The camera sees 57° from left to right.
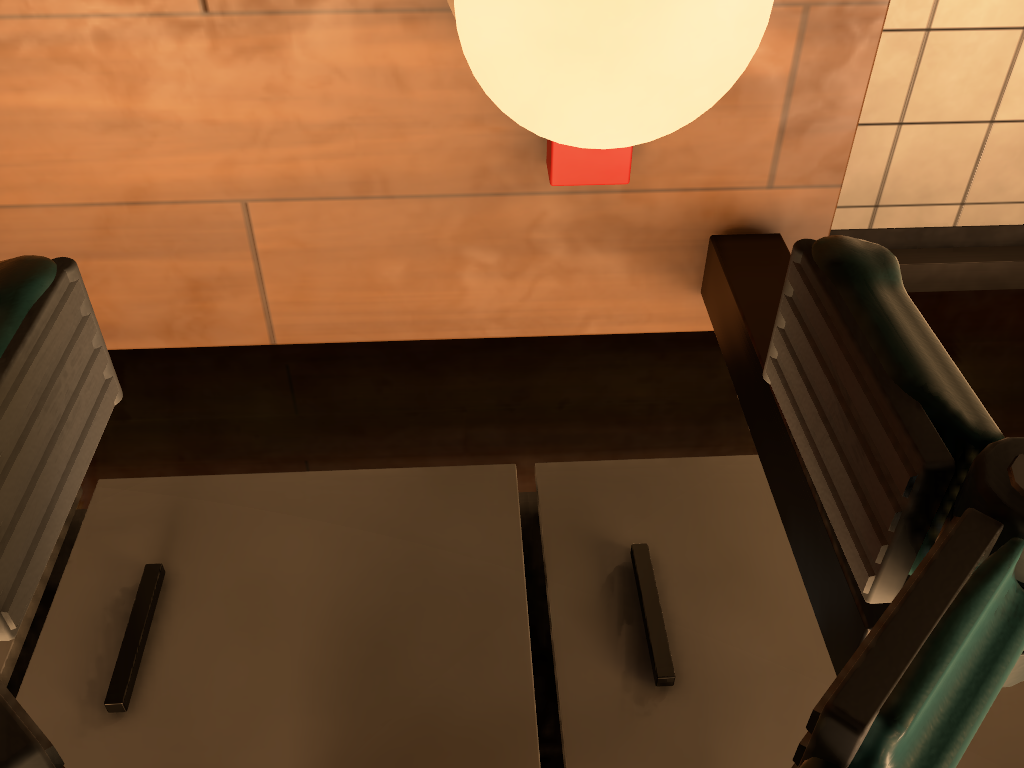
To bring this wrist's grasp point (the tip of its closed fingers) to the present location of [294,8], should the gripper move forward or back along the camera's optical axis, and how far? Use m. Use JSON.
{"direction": "forward", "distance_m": 0.399}

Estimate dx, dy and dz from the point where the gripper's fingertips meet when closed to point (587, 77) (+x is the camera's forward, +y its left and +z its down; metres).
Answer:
(0.319, -0.046, -0.138)

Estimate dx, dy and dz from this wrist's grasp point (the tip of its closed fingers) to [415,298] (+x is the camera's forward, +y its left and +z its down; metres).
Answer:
(0.535, 0.059, -0.051)

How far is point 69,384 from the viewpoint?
4.78 inches

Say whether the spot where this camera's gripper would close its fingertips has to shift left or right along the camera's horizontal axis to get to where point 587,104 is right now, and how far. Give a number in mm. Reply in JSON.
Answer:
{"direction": "right", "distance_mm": 47}

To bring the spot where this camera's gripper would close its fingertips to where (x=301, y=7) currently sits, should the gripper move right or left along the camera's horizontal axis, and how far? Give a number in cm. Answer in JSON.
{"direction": "left", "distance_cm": 11.0}

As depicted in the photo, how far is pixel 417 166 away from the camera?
0.60m

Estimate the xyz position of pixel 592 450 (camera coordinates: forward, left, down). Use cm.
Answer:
(197.9, -16.9, 14.0)

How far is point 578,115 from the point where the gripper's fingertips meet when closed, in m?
0.36

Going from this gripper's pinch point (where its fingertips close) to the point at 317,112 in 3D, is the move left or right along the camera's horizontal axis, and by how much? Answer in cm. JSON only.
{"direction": "left", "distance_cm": 10.9}

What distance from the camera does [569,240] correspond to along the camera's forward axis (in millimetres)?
646

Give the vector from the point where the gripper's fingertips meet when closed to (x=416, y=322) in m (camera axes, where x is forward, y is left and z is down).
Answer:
(0.549, 0.060, -0.035)

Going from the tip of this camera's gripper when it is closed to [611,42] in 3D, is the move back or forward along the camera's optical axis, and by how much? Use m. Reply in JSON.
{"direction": "forward", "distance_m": 0.305}

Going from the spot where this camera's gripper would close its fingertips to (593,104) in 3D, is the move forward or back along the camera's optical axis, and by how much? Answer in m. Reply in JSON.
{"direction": "forward", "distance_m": 0.331}

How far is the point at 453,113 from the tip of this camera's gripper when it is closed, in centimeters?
47.3

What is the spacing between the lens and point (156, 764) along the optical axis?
932mm

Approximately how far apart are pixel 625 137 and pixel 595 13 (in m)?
0.07

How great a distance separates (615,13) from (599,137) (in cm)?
6.8

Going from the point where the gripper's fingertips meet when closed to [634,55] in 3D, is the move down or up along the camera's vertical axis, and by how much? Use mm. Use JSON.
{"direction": "up", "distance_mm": 146}

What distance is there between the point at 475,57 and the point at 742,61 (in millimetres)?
130
